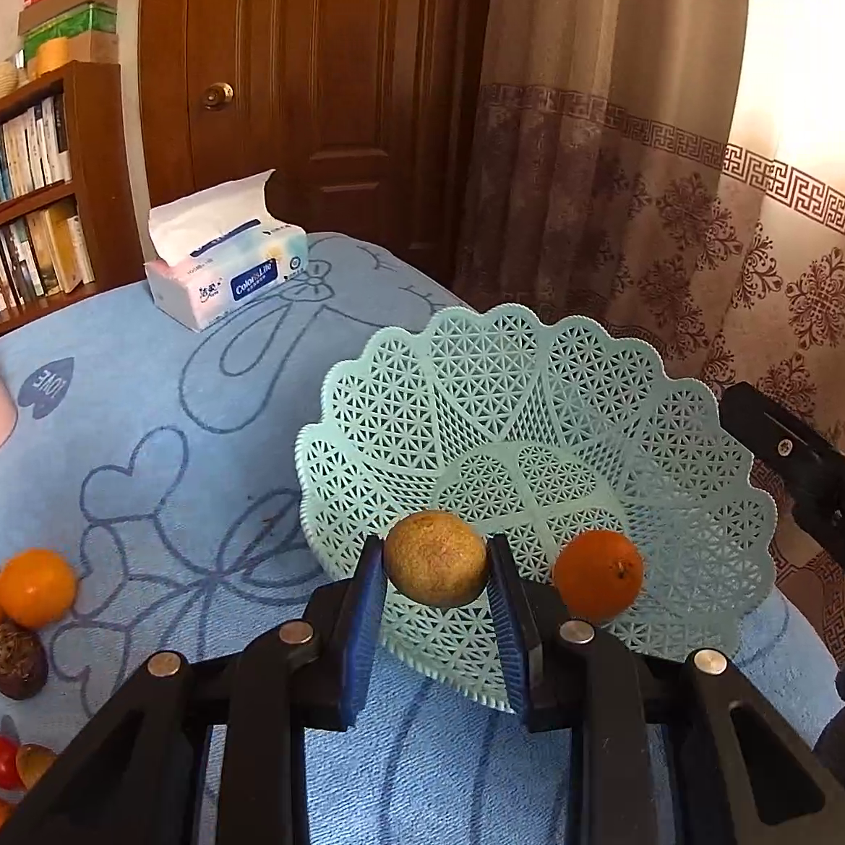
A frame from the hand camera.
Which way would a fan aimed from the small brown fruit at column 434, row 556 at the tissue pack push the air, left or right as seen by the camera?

left

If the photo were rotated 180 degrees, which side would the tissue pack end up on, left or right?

right

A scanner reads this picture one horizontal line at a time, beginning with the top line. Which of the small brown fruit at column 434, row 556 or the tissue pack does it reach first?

the tissue pack

